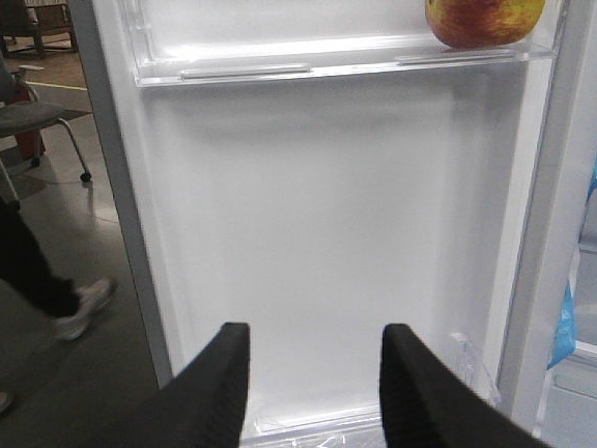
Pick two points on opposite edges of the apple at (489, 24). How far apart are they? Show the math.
Physical size: about 6.8 cm
Edge pixels: (429, 24), (535, 24)
Size in pixels = 535 - 429 = 106 px
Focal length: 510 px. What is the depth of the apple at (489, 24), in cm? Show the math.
Depth = focal length * physical size / size in pixels = 510 * 6.8 / 106 = 32.7 cm
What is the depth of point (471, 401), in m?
0.09
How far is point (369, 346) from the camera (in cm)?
54.1
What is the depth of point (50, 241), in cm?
234.5
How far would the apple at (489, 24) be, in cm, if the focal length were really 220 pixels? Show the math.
Depth = focal length * physical size / size in pixels = 220 * 6.8 / 106 = 14.1 cm
